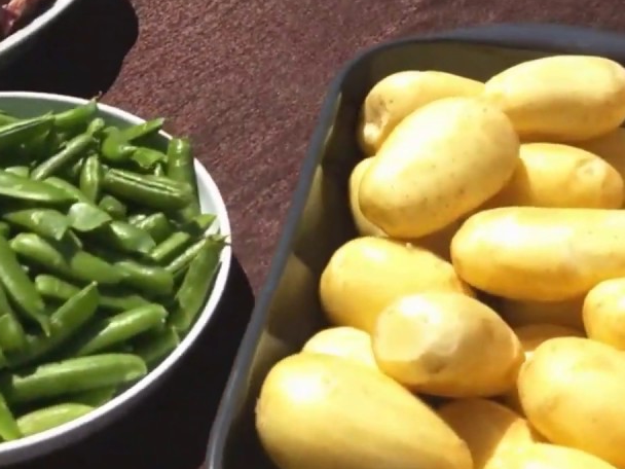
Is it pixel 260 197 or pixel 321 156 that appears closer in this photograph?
pixel 321 156

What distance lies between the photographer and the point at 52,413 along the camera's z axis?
0.73m

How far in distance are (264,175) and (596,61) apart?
366 millimetres

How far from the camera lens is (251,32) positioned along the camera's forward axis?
1.24 metres

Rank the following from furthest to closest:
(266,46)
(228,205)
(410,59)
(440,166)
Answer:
(266,46) → (228,205) → (410,59) → (440,166)

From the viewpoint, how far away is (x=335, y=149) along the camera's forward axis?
80 centimetres

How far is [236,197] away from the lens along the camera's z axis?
1.02 metres

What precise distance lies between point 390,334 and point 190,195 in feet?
1.05

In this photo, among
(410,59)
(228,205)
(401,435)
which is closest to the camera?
(401,435)

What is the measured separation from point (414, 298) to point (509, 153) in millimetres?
156

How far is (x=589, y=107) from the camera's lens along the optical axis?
0.77m

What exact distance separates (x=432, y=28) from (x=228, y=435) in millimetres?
748

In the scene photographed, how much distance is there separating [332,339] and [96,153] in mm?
356

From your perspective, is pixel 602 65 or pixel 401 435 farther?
pixel 602 65

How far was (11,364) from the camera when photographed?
746 millimetres

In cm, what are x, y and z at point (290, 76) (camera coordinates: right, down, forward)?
(-3, -17, 117)

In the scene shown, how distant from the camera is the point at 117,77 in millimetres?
1183

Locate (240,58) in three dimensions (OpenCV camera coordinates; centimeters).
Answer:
(-8, -20, 120)

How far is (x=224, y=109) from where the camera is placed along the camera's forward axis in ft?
3.70

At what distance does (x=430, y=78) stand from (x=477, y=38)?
80 mm

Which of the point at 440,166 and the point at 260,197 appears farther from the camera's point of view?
the point at 260,197

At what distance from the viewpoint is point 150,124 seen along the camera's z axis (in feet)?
3.12

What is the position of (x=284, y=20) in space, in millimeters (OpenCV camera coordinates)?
(-34, -252, 1253)
